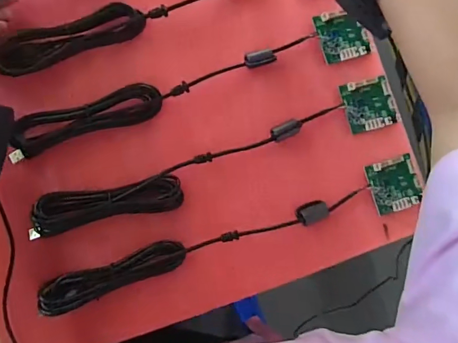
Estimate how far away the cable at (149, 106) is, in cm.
42.8
